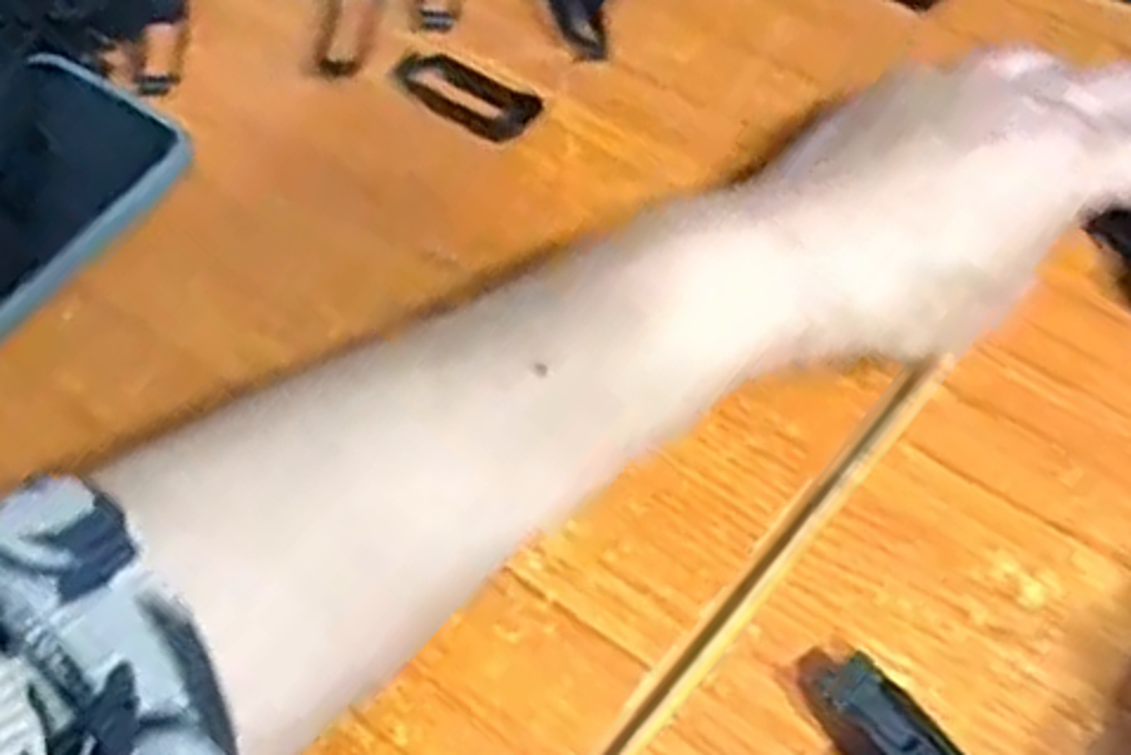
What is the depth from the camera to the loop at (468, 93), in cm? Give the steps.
Opposite edges: (395, 66), (530, 126)
True span parallel to the image plane ≈ 4.9 cm
Apparent span = √((530 - 395)² + (126 - 66)²) = 148 px
Focal length ≈ 1440 px
Distance from the camera = focal length · true span / apparent span = 1440 · 4.9 / 148 = 47.7 cm
